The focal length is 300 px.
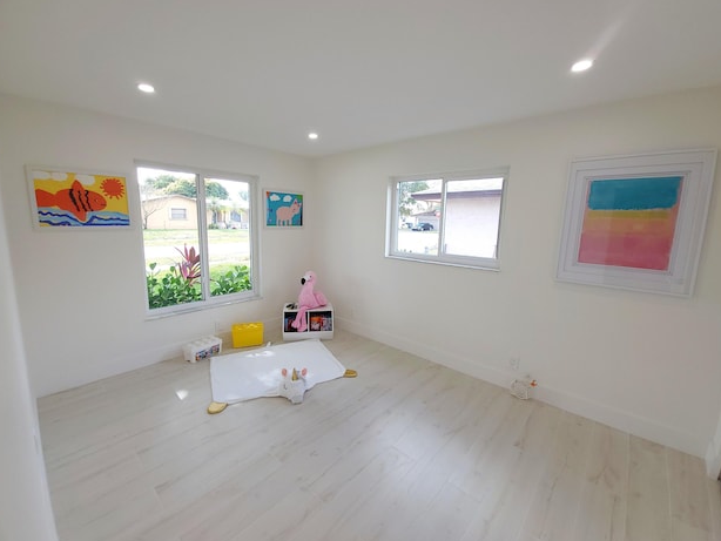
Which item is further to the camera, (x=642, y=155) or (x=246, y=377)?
(x=246, y=377)

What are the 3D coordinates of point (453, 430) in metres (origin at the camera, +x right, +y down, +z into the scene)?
(0.68, 1.16, 2.19)

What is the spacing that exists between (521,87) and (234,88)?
1875mm

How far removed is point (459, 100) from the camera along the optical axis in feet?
6.91

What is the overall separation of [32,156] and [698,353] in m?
4.84

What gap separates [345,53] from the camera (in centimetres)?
155

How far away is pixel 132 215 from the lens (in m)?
2.72

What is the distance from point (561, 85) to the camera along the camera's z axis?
1828 millimetres

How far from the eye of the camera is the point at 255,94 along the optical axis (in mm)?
2069

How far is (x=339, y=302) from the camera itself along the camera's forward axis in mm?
4100

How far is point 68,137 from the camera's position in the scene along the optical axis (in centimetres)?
235

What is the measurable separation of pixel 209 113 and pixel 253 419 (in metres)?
2.45

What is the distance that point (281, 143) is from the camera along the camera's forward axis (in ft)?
11.1

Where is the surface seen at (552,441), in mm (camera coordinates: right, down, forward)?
(1338, 1193, 2101)

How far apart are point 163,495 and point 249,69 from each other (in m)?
2.43

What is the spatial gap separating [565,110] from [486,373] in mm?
2283

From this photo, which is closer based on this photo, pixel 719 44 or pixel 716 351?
pixel 719 44

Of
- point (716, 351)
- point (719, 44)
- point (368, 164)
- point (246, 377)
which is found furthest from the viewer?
point (368, 164)

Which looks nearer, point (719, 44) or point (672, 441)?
point (719, 44)

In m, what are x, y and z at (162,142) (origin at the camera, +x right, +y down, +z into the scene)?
(-1.88, -1.22, 2.83)

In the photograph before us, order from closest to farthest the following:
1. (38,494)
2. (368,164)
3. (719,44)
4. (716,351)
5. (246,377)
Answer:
(38,494) < (719,44) < (716,351) < (246,377) < (368,164)

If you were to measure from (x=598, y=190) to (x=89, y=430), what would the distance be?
3.95 metres

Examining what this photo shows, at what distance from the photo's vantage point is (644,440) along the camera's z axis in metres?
2.13
